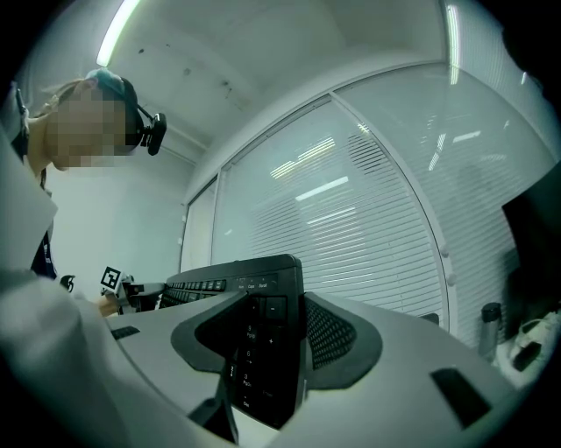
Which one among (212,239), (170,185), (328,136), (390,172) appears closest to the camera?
(390,172)

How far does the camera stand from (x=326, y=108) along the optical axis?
0.688 meters

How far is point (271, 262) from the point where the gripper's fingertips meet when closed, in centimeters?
2.0

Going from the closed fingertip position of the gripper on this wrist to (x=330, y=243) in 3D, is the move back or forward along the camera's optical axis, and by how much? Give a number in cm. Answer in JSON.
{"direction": "forward", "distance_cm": 37.5}

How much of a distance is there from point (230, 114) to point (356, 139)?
1.865 m

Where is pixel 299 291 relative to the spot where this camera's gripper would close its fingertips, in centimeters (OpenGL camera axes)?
(2.2, 0.0, 1.1)

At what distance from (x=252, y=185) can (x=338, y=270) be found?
29.16 inches

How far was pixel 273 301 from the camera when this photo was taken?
0.318 ft

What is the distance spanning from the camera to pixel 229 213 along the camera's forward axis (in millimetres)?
940

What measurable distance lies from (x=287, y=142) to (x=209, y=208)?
97.6 centimetres

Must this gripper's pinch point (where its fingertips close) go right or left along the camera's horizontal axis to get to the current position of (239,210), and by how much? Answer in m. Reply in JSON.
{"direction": "left", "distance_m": 0.267}

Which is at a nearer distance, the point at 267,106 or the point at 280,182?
the point at 280,182

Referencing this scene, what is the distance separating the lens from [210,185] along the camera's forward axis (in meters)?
1.411

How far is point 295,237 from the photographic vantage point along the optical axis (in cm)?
57.7

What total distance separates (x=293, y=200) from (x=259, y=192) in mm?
273

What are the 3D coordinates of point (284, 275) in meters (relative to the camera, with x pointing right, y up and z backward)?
(0.003, -0.041, -0.102)

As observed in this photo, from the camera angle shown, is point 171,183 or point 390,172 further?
point 171,183

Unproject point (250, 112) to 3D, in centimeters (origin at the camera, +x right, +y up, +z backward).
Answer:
(-35.4, 132.0, -128.8)

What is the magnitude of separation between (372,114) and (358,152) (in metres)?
0.268

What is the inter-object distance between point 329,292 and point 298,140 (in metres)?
0.837

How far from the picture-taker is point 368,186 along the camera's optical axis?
0.446m

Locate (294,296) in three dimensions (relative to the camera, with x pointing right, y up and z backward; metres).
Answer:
(0.011, -0.056, -0.094)

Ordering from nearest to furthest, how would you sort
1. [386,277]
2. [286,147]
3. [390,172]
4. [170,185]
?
[386,277] → [390,172] → [286,147] → [170,185]

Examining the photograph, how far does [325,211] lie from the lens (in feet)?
1.736

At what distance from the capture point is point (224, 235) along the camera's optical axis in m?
0.894

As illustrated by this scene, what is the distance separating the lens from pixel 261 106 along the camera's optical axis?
1.174 m
